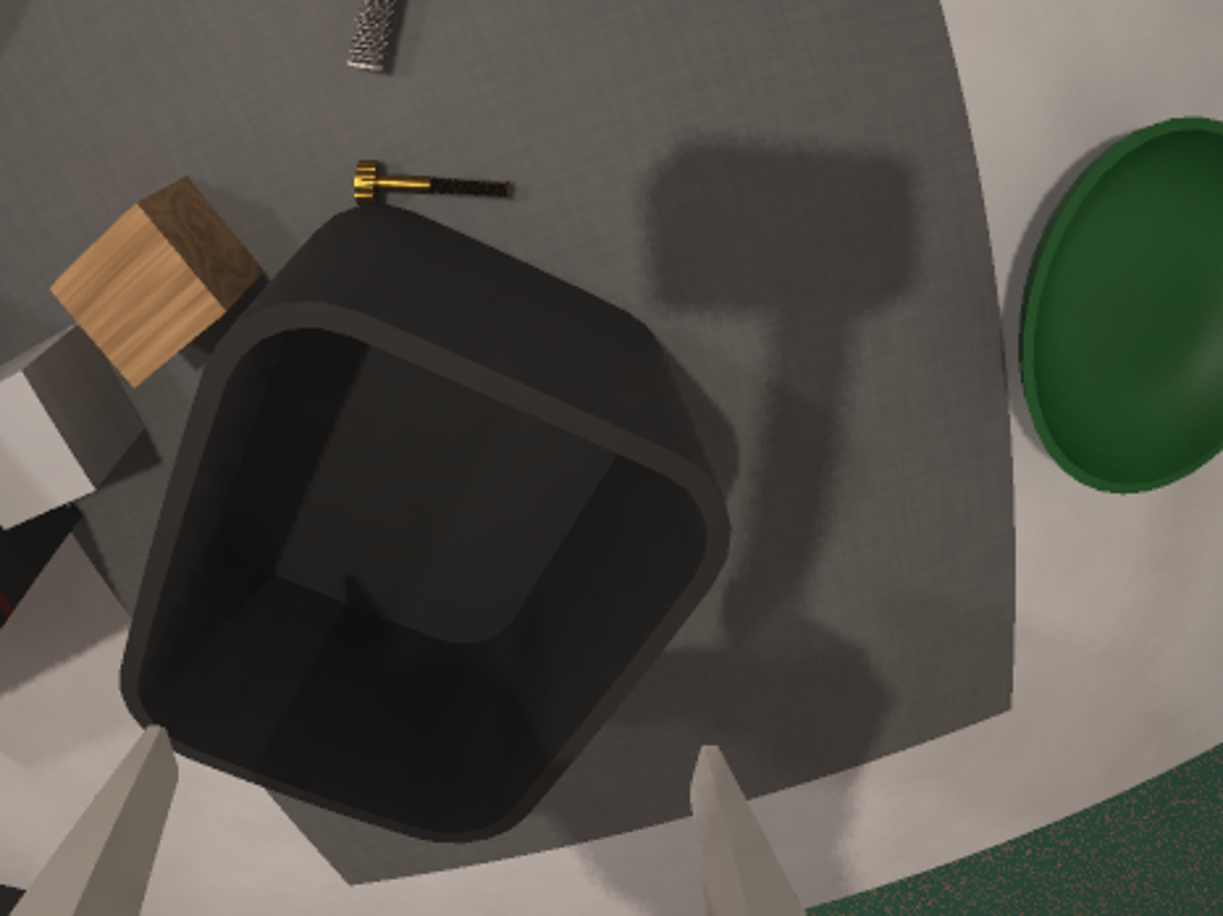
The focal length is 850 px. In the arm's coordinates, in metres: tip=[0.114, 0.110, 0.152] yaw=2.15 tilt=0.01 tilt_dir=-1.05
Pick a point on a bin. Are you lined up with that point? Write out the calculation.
Bin: at (421, 531)
Where the gripper would land: (458, 484)
Error right in the image ≈ -0.009 m
Error up in the image ≈ -0.014 m
Image right, in the arm's axes = (cos(yaw), sin(yaw)) = (cos(2.15), sin(2.15)) = (-0.547, 0.837)
Image up, in the arm's axes = (-sin(yaw), cos(yaw)) = (-0.837, -0.547)
Move = error right × image right + error up × image up = -0.009 × (-0.547, 0.837) + (-0.014) × (-0.837, -0.547) = (0.017, 0.000) m
Target = tip + move = (0.114, 0.110) + (0.017, 0.000) = (0.131, 0.110) m
Length of the move = √(0.017² + 0.000²) = 0.017 m
Lined up (within 0.02 m)? 0.017 < 0.02, so yes
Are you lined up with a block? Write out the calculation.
Block: at (156, 279)
Where the gripper would land: (458, 484)
Error right in the image ≈ -0.059 m
Error up in the image ≈ 0.060 m
Image right, in the arm's axes = (cos(yaw), sin(yaw)) = (cos(2.15), sin(2.15)) = (-0.547, 0.837)
Image up, in the arm's axes = (-sin(yaw), cos(yaw)) = (-0.837, -0.547)
Move = error right × image right + error up × image up = -0.059 × (-0.547, 0.837) + 0.060 × (-0.837, -0.547) = (-0.018, -0.082) m
Target = tip + move = (0.114, 0.110) + (-0.018, -0.082) = (0.096, 0.028) m
Length of the move = √((-0.018)² + (-0.082)²) = 0.084 m
Lined up (within 0.02 m)? 0.084 ≥ 0.02, so no
